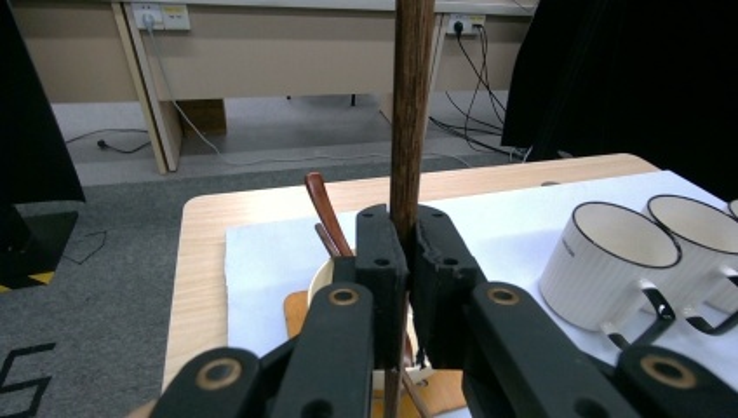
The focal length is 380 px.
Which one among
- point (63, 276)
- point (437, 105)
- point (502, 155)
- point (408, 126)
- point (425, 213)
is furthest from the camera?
point (437, 105)

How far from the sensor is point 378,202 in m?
0.530

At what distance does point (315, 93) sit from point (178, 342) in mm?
1468

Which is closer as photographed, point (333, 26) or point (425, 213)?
point (425, 213)

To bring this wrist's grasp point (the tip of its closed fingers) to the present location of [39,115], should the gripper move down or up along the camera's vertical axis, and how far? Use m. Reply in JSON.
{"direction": "up", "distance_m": 0.267}

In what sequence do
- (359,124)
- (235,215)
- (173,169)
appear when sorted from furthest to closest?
(359,124)
(173,169)
(235,215)

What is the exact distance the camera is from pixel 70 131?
6.142 feet

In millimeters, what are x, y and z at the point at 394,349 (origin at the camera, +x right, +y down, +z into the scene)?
(6, 31, 83)

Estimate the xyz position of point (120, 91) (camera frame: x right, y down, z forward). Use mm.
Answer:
(-944, -452, 1430)

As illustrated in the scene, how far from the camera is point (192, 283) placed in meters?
0.394

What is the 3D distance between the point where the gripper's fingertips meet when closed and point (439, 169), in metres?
1.820

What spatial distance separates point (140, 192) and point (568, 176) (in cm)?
156.0

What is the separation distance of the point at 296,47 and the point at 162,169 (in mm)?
794

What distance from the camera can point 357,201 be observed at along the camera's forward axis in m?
0.530

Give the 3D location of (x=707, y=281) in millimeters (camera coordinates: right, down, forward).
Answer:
(308, 65, 340)

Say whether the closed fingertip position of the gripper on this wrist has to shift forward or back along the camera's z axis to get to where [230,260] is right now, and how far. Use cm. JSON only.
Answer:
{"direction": "forward", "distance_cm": 28.5}

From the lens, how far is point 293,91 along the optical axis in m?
1.628

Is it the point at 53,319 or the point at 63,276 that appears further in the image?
the point at 63,276

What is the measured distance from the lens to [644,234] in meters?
0.354

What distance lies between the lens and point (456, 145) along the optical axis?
2.112 metres

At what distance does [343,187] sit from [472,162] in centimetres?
154.4

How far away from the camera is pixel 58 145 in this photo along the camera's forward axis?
109.5 cm

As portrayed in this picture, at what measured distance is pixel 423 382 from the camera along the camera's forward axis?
12.01 inches

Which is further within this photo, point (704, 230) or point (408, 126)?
point (704, 230)

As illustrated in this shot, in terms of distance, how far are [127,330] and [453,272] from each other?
1220 mm

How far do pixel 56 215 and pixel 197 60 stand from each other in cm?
76.2

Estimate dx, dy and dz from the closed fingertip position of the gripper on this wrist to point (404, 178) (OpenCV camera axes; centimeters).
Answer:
(-0.1, -1.5, -2.1)
